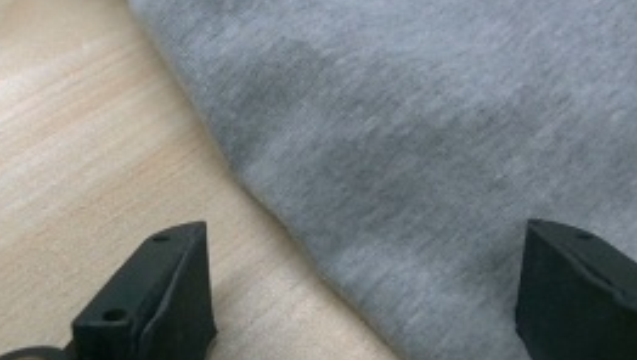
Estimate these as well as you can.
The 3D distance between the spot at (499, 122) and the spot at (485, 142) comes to 0.6 centimeters.
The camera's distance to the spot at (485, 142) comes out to 10.3 centimeters.
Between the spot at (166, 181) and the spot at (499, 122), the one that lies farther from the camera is the spot at (166, 181).
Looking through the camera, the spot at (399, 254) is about 9.6 centimeters away.
